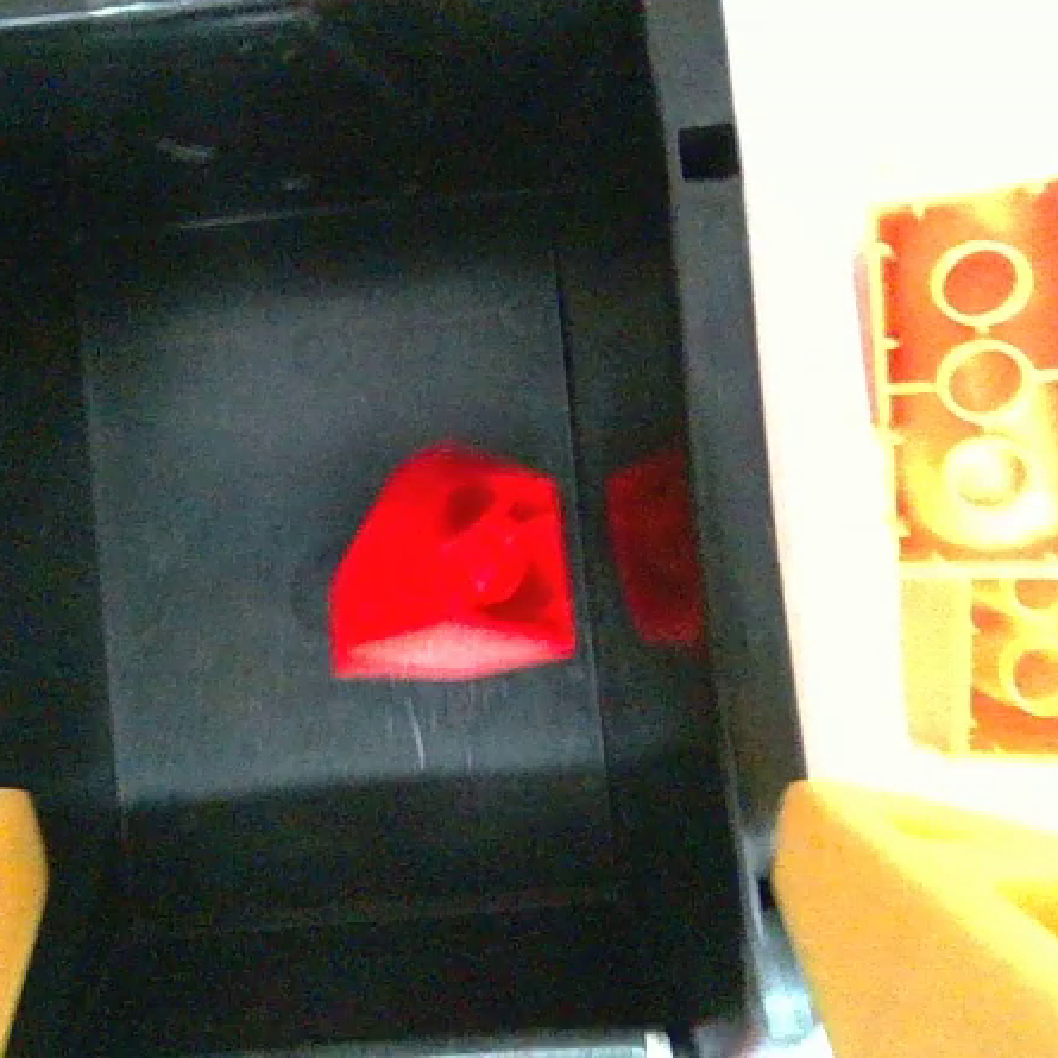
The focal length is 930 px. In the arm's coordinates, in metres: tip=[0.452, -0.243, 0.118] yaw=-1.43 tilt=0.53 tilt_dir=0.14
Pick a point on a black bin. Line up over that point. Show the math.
Black bin: at (181, 236)
Where the gripper would land: (408, 696)
Gap right in the image ~ -0.044 m
Gap up in the image ~ 0.093 m
Image right, in the arm's axes = (cos(yaw), sin(yaw)) = (cos(-1.43), sin(-1.43)) = (0.140, -0.990)
Image up, in the arm's axes = (-sin(yaw), cos(yaw)) = (0.990, 0.140)
Move = gap right * image right + gap up * image up = -0.044 * (0.140, -0.990) + 0.093 * (0.990, 0.140) = (0.086, 0.057) m
Goal = tip + move = (0.452, -0.243) + (0.086, 0.057) = (0.538, -0.186) m
Length of the move = sqrt(0.086**2 + 0.057**2) = 0.103 m
Lined up already (within 0.02 m)? 0.103 >= 0.02, so no
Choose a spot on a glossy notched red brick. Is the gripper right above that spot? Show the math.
Glossy notched red brick: at (450, 583)
Where the gripper would land: (408, 696)
Gap right in the image ~ 0.007 m
Gap up in the image ~ 0.022 m
Image right, in the arm's axes = (cos(yaw), sin(yaw)) = (cos(-1.43), sin(-1.43)) = (0.140, -0.990)
Image up, in the arm's axes = (-sin(yaw), cos(yaw)) = (0.990, 0.140)
Move = gap right * image right + gap up * image up = 0.007 * (0.140, -0.990) + 0.022 * (0.990, 0.140) = (0.023, -0.004) m
Goal = tip + move = (0.452, -0.243) + (0.023, -0.004) = (0.475, -0.247) m
Length of the move = sqrt(0.023**2 + (-0.004)**2) = 0.023 m
Lined up (within 0.02 m)? 0.023 >= 0.02, so no
